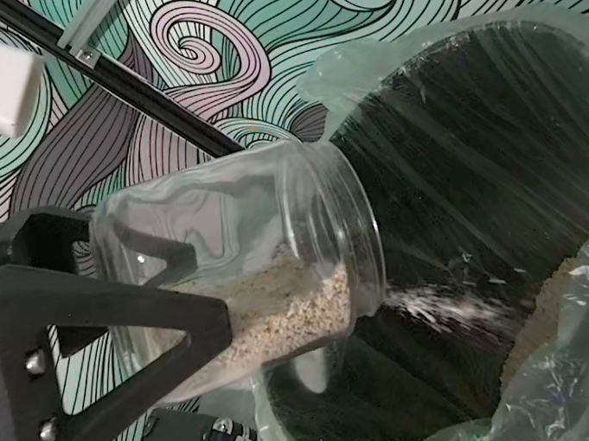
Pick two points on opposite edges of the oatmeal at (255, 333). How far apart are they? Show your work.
True span ≈ 3.6 cm
Endpoints: (243, 275), (263, 365)
Span in the image = sqrt((263 - 243)^2 + (365 - 275)^2) = 92 px
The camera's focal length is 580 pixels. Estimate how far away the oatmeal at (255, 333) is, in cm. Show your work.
Distance from the camera = focal length * true span / span in the image = 580 * 3.6 / 92 = 22.7 cm
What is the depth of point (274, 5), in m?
0.68
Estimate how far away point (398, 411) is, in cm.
32.0
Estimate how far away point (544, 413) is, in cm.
16.8
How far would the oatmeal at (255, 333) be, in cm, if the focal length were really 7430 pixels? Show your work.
Distance from the camera = focal length * true span / span in the image = 7430 * 3.6 / 92 = 290.7 cm
